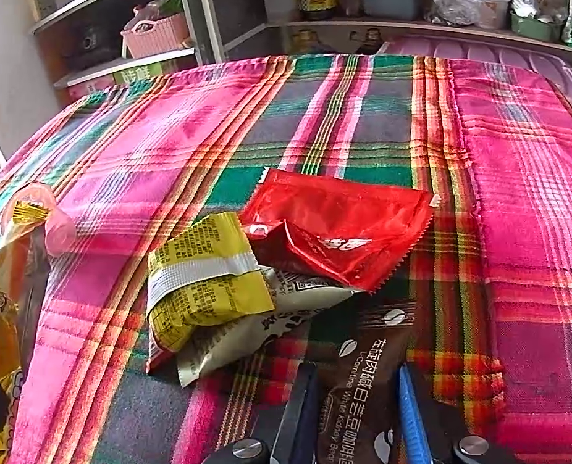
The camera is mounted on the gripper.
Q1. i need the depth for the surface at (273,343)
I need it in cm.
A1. 14 centimeters

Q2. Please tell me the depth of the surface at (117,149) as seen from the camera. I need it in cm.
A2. 30 centimeters

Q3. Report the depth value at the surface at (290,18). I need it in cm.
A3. 103 centimeters

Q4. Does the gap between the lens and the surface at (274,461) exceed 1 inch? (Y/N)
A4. Y

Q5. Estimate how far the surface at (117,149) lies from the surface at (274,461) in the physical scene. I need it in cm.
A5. 29 centimeters

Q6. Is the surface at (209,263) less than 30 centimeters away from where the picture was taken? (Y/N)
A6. Y

